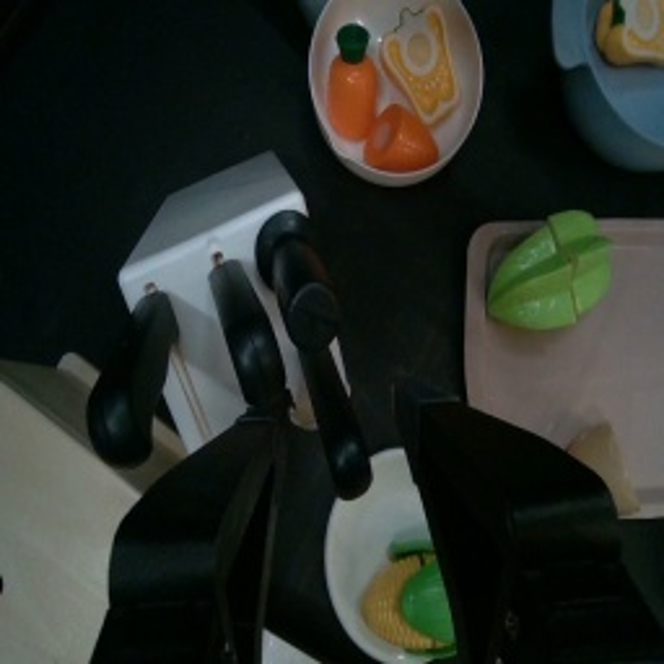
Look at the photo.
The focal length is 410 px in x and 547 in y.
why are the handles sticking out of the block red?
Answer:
They aren't red, the handles in the block are black.
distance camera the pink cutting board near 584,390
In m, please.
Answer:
Around 0.27 m.
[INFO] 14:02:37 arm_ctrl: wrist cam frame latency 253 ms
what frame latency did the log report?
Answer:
253 ms
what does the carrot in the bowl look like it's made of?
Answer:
It looks like shiny plastic, like a toy.
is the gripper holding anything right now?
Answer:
No, the jaws are open with nothing gripped between them, though they're close to the black handles.
